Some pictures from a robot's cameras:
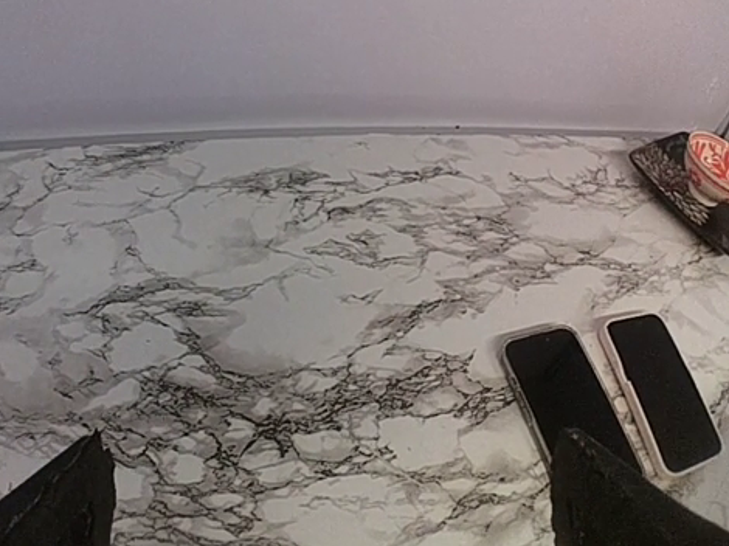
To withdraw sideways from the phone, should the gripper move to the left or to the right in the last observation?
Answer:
Left.
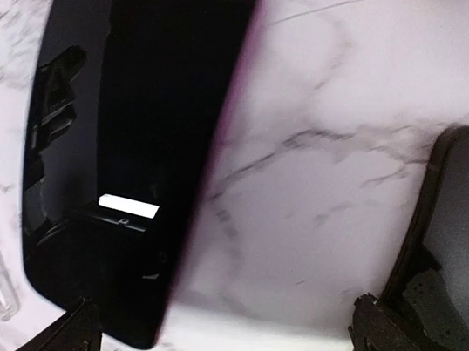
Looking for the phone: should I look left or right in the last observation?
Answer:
Left.
